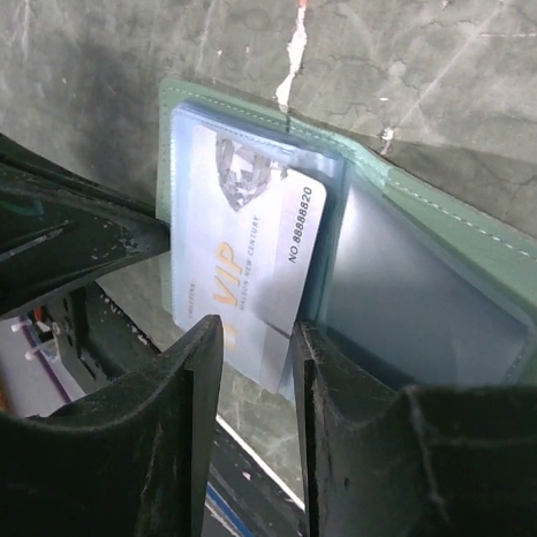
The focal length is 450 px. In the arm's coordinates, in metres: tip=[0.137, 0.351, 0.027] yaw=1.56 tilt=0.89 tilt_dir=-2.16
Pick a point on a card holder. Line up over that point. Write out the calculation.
Card holder: at (431, 292)
Spot straight below the gripper: (276, 316)
Error right in the image ≈ 0.048 m
Error up in the image ≈ 0.024 m
Image right, in the arm's axes = (cos(yaw), sin(yaw)) = (cos(1.56), sin(1.56)) = (0.011, 1.000)
Image up, in the arm's axes = (-sin(yaw), cos(yaw)) = (-1.000, 0.011)
Move = error right × image right + error up × image up = 0.048 × (0.011, 1.000) + 0.024 × (-1.000, 0.011) = (-0.023, 0.048) m
Goal = tip + move = (0.137, 0.351) + (-0.023, 0.048) = (0.114, 0.399) m
Distance to move = √((-0.023)² + 0.048²) = 0.053 m
Lined up before moving (within 0.02 m)? 0.053 ≥ 0.02, so no
